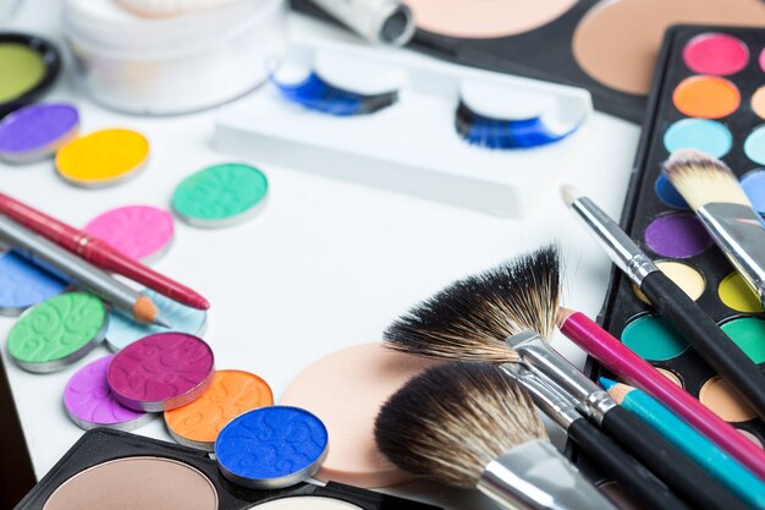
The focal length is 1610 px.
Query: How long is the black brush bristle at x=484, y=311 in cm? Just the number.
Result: 4.3
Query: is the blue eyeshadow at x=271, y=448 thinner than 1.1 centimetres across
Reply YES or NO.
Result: NO
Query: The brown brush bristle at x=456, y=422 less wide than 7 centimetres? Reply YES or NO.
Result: YES
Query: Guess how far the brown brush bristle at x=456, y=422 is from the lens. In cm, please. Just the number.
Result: 34.4
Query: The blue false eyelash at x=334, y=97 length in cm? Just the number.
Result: 3.7
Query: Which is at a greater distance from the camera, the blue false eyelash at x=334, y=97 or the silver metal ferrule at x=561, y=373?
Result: blue false eyelash
